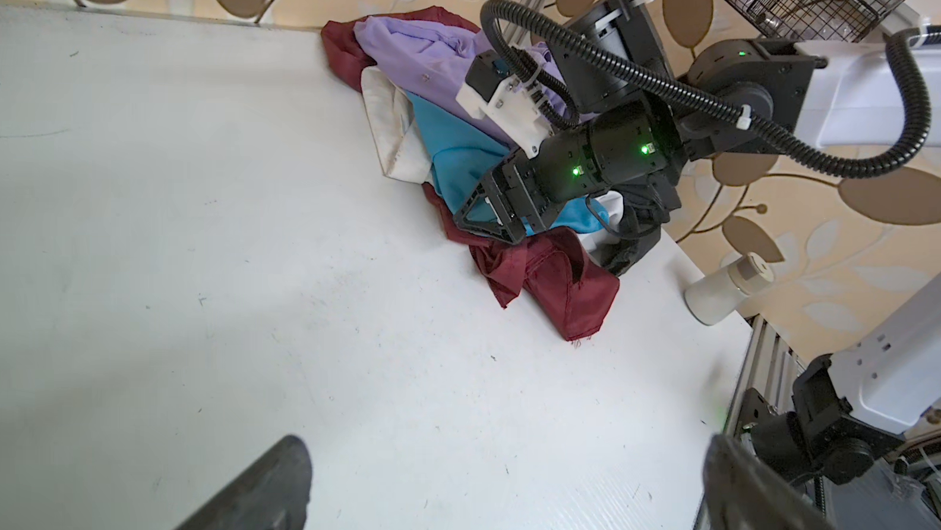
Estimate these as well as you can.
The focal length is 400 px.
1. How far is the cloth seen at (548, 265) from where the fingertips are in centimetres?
Around 36.0 cm, I'd say.
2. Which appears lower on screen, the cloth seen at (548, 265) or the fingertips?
In the frame, the fingertips appear lower than the cloth seen at (548, 265).
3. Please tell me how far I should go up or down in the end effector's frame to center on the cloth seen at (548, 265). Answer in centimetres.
You'd move 14.7 cm down.
